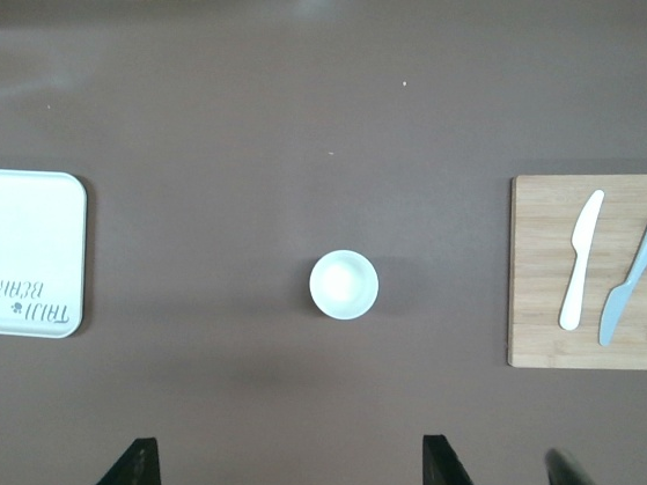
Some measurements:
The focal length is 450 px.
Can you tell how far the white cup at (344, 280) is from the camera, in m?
0.527 m
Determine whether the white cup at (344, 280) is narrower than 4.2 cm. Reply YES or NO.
NO
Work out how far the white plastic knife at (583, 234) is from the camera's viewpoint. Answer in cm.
54.1 cm
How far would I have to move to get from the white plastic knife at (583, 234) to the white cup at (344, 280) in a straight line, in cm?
29.8 cm
